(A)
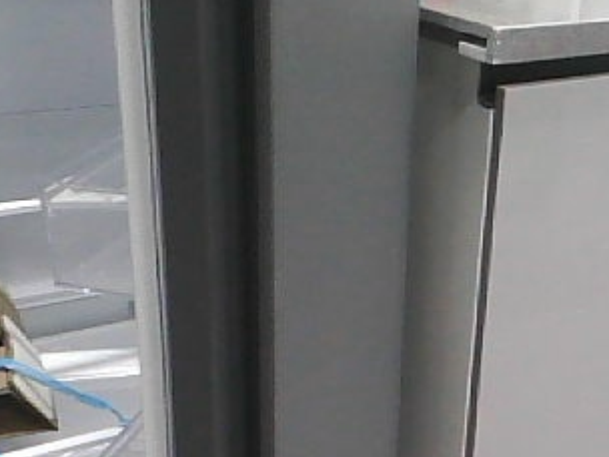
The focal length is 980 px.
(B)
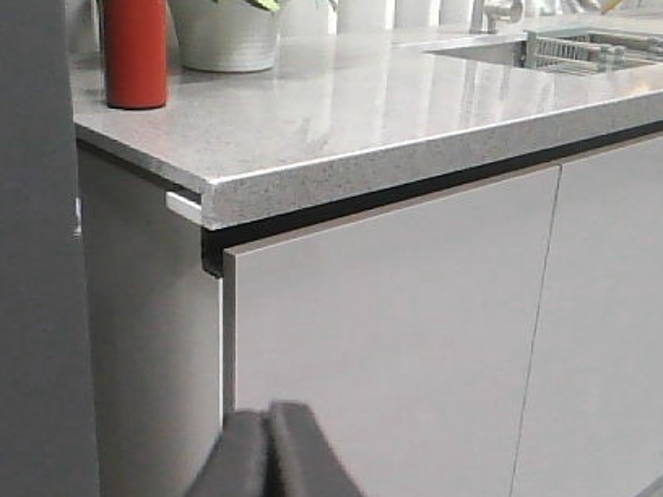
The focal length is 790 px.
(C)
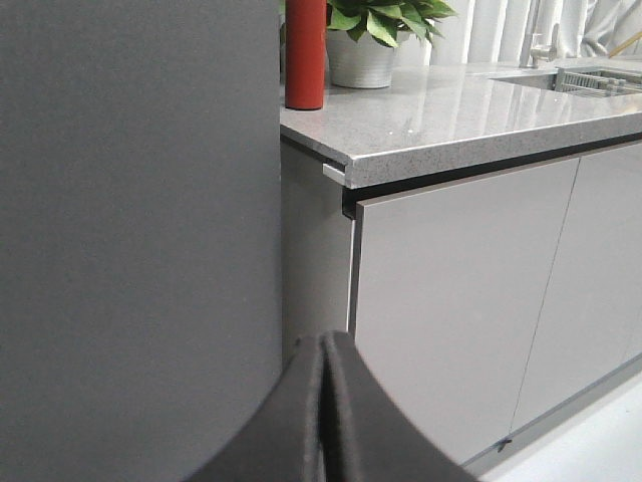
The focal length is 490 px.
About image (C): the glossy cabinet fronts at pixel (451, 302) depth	33 inches
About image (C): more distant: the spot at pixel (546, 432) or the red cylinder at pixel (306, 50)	The spot at pixel (546, 432)
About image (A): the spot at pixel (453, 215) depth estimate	46 inches
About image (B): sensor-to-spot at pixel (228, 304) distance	27 inches
